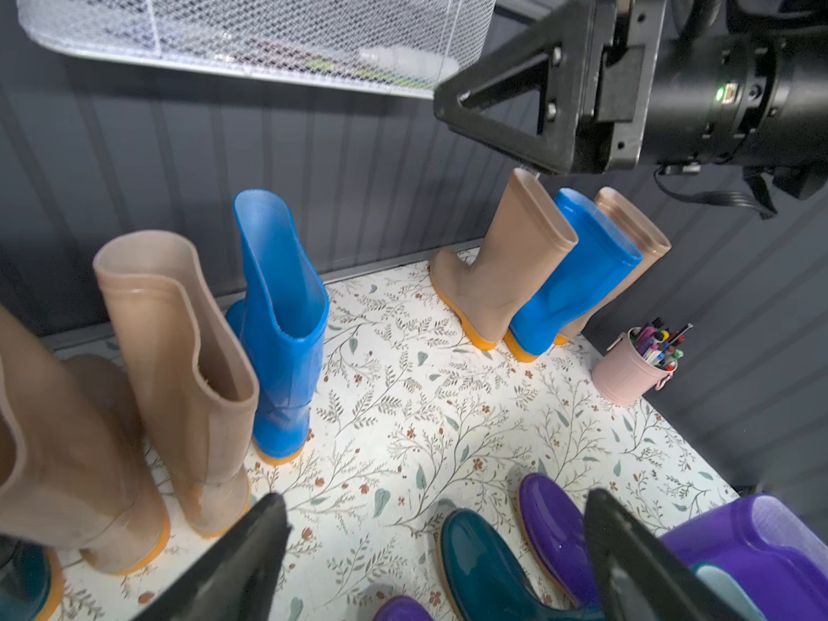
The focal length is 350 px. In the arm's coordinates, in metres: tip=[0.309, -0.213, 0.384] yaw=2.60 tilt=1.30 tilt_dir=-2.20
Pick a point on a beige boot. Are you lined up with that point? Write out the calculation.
Beige boot: at (41, 469)
Where the gripper would land, going straight down: below the picture
Error right in the picture ≈ -0.162 m
Error up in the picture ≈ 0.038 m
Picture right, in the arm's axes = (cos(yaw), sin(yaw)) = (cos(2.60), sin(2.60)) = (-0.857, 0.516)
Picture up, in the arm's axes = (-sin(yaw), cos(yaw)) = (-0.516, -0.857)
Move = error right × picture right + error up × picture up = -0.162 × (-0.857, 0.516) + 0.038 × (-0.516, -0.857) = (0.119, -0.116) m
New position = tip + move = (0.309, -0.213) + (0.119, -0.116) = (0.428, -0.329) m
Distance to move = √(0.119² + (-0.116)²) = 0.166 m
Lined up (within 0.02 m)? 0.166 ≥ 0.02, so no
